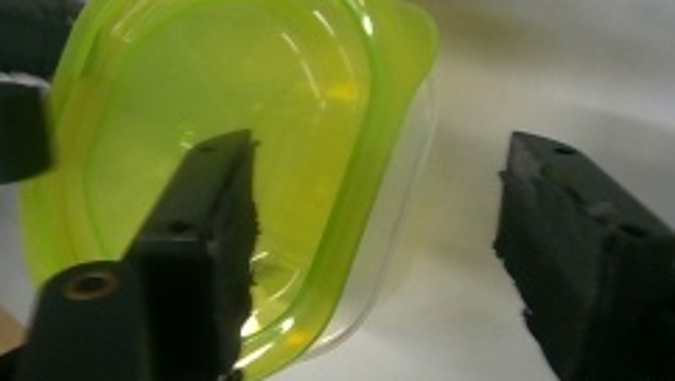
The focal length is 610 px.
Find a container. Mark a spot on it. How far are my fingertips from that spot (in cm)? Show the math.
Where the fingertips would meet: pixel (366, 200), depth ≈ 11.2 cm
Container: pixel (242, 85), depth ≈ 13.0 cm
Forward = object depth - fingertip depth = 13.0 - 11.2 = 1.8 cm
Right of the fingertips ≈ -2.5 cm
Down from the fingertips ≈ -2.3 cm
Straight-line distance = sqrt(forward^2 + right^2 + down^2) = sqrt(1.8^2 + (-2.5)^2 + (-2.3)^2) = 3.8 cm
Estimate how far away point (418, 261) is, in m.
0.16
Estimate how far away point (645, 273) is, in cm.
7.0
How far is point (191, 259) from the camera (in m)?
0.07
